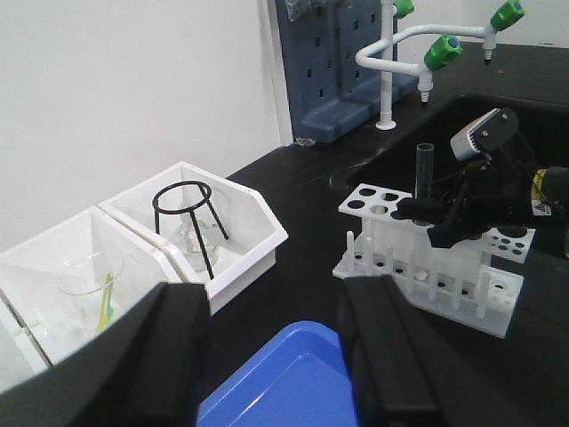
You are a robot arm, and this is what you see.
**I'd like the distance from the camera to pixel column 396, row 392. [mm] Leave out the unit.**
86

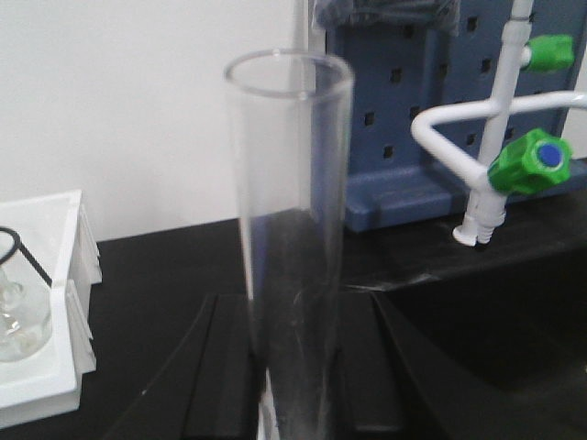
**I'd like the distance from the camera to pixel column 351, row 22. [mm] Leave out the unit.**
490

